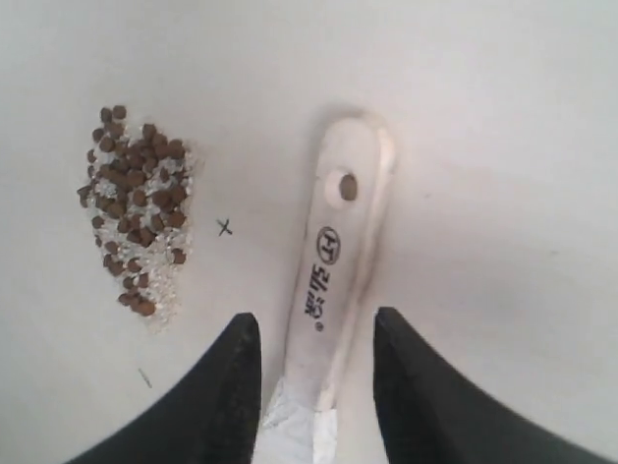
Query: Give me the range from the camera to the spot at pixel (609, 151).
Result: 119 mm from the camera.
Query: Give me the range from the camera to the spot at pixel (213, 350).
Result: 98 mm from the camera.
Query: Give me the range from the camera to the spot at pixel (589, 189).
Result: 123 mm from the camera.
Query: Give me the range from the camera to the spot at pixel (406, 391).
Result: 83 mm from the camera.
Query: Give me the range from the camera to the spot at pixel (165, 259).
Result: 234 mm from the camera.
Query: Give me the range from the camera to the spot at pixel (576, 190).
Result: 125 mm from the camera.
